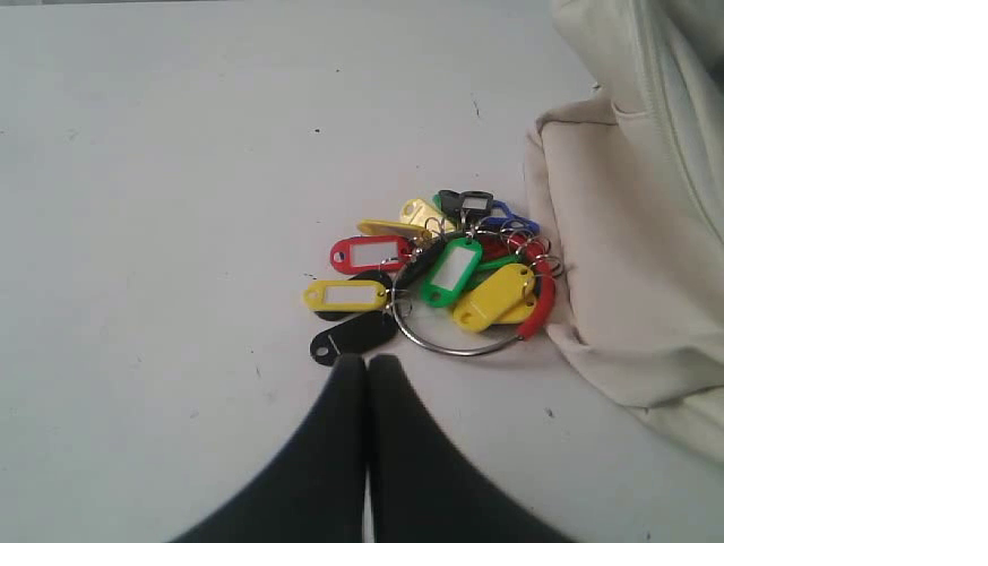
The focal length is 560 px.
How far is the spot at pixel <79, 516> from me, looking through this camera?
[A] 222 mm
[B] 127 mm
A
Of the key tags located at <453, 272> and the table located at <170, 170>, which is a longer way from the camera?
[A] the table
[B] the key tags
A
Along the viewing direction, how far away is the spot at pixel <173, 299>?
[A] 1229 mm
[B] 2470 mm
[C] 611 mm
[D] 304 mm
D
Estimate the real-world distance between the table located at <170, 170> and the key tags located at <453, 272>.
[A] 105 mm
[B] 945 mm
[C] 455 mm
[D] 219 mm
D
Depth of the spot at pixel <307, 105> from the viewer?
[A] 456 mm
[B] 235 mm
A
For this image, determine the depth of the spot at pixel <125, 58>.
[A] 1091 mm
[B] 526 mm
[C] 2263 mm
B
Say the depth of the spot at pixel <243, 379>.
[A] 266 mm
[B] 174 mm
A
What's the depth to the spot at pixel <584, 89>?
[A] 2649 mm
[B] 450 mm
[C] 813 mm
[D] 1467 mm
B
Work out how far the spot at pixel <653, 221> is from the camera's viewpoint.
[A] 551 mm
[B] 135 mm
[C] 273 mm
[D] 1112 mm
C
